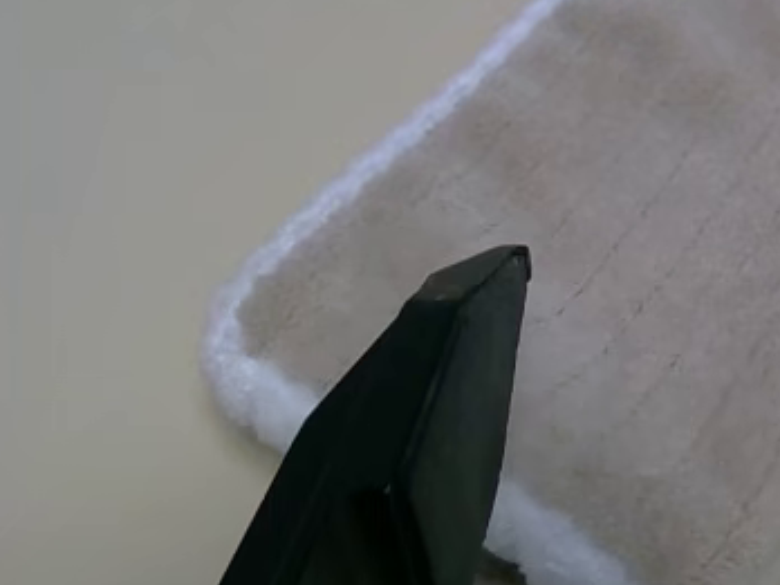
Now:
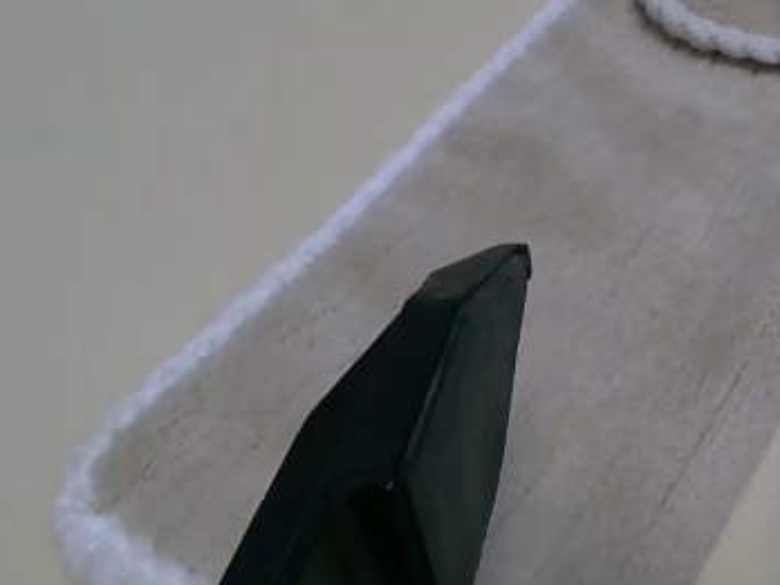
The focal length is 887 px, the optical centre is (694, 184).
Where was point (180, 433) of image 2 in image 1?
[317, 288]
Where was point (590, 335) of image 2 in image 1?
[720, 222]
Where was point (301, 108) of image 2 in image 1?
out of view
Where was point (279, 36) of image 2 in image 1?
out of view
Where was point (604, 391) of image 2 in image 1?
[737, 277]
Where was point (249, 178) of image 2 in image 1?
[359, 40]
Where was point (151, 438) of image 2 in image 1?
[288, 290]
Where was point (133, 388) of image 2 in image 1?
[264, 241]
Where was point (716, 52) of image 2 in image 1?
out of view
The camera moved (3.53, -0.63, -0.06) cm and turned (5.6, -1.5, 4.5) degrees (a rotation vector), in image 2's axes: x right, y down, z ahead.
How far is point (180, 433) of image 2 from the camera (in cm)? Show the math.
Same point in image 1: (317, 288)
Lens distortion: small
With the camera's turn undone = (317, 288) rotated by (-5.6, 1.5, -4.5) degrees = (350, 404)
Shift in x = 350 − 180 = 170 px
Pixels from centre = 350 − 694 = -344 px
Depth = (focal length × move right − pixels from centre × move ahead) / shift = (887 × 3.53 − (-344) × (-0.06)) / 170 = (3131.11 − 20.64) / 170 = 3110.47 / 170 = 18.3 cm
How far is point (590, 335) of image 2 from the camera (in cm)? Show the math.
Same point in image 1: (720, 222)
Lens distortion: small
With the camera's turn undone = (720, 222) rotated by (-5.6, 1.5, -4.5) degrees = (750, 306)
Shift in x = 750 − 590 = 160 px
Pixels from centre = 750 − 694 = 56 px
Depth = (focal length × move right − pixels from centre × move ahead) / shift = (887 × 3.53 − 56 × (-0.06)) / 160 = (3131.11 − (-3.36)) / 160 = 3134.47 / 160 = 19.6 cm
